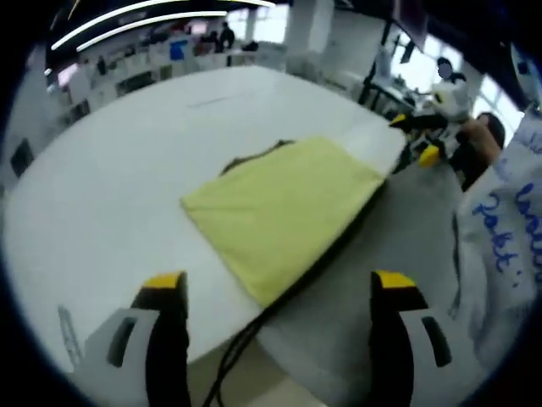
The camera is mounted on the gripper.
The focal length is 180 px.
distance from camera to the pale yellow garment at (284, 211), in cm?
27.8 centimeters.
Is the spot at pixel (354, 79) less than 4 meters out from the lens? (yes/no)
Yes.
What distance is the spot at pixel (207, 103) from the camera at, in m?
0.524 meters.
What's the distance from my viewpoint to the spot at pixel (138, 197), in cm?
25.1 centimeters.
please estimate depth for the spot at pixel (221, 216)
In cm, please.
25.5 centimeters.
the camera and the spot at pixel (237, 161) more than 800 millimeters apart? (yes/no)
No.
